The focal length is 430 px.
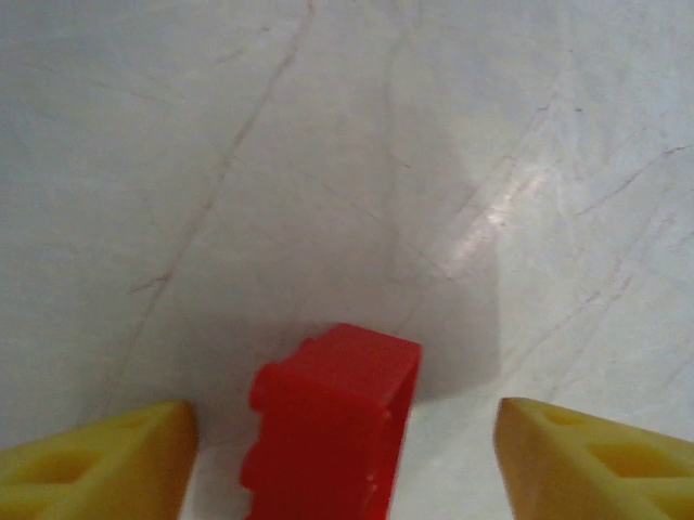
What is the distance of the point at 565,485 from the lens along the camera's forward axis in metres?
0.066

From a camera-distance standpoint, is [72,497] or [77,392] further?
[77,392]

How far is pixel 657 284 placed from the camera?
11.2 cm

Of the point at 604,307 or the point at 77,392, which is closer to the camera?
the point at 77,392

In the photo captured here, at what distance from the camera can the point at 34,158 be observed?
0.250 feet

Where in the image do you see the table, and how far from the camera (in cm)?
[325, 163], 8.7 cm

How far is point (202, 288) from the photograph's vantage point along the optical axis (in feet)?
0.287

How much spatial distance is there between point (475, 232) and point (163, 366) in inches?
2.94

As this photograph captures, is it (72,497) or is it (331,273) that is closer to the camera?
(72,497)

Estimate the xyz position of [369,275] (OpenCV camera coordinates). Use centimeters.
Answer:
(0.6, 0.3, 9.5)

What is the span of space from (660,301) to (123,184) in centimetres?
13.4

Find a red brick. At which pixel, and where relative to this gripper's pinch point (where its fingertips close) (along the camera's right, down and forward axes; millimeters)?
[331,428], offset (-2, -10, -28)

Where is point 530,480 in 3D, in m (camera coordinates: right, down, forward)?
(0.035, 0.040, 0.078)

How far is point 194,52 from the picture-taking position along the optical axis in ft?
0.256

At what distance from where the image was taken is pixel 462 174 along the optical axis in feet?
0.308

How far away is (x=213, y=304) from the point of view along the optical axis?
0.089 meters

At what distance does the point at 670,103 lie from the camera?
0.332ft

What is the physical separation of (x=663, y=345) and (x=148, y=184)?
0.137 meters

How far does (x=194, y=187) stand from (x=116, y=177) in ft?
0.046
